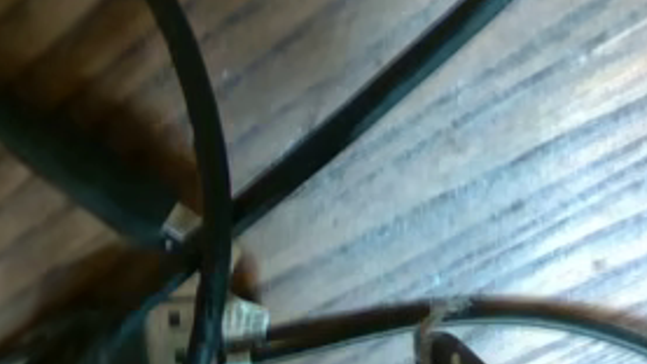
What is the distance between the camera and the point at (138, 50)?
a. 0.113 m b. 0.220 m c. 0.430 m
a. 0.113 m
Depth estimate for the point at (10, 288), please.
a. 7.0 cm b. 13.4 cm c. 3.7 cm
b. 13.4 cm
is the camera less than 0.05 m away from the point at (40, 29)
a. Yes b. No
b. No
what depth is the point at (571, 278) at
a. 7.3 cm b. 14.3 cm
b. 14.3 cm
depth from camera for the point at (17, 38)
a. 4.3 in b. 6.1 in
a. 4.3 in
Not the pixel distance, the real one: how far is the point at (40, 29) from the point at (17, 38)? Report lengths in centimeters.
0.4 cm
